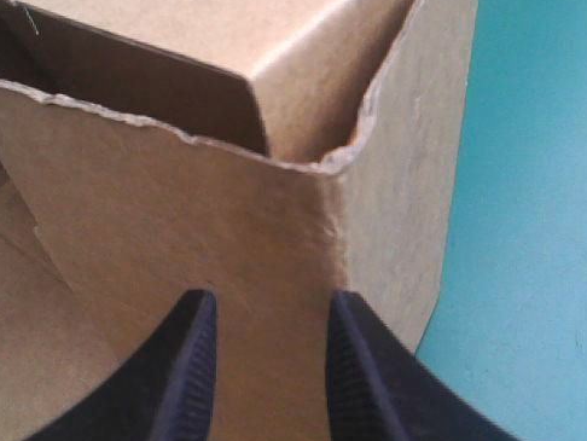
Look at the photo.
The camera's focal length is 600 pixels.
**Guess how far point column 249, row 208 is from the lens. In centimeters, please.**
It's roughly 11.7 cm from the lens.

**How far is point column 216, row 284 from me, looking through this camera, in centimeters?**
I'd estimate 14.8 cm.

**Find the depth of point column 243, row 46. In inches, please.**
It's 4.1 in away.

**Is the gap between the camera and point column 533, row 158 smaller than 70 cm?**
yes

